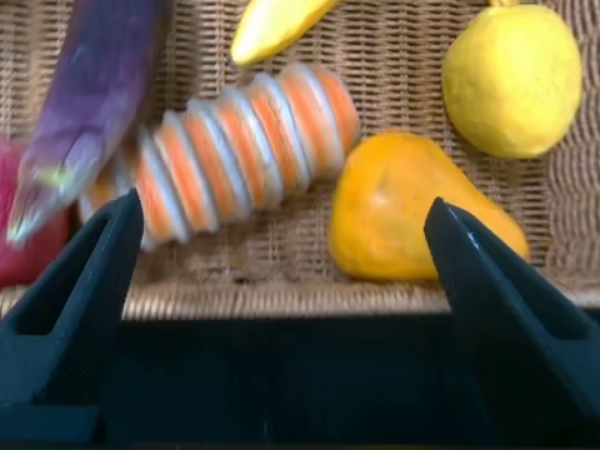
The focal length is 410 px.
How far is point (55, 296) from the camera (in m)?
0.091
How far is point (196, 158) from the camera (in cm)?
18.8
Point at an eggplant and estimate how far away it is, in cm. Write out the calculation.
Pixel: (94, 100)
Opposite edges: (44, 105), (125, 133)
Apparent span = √((125 - 44)² + (133 - 105)²) = 86 px
True span ≈ 3.1 cm
Depth = focal length × true span / apparent span = 410 × 3.1 / 86 = 14.8 cm
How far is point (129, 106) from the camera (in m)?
0.168
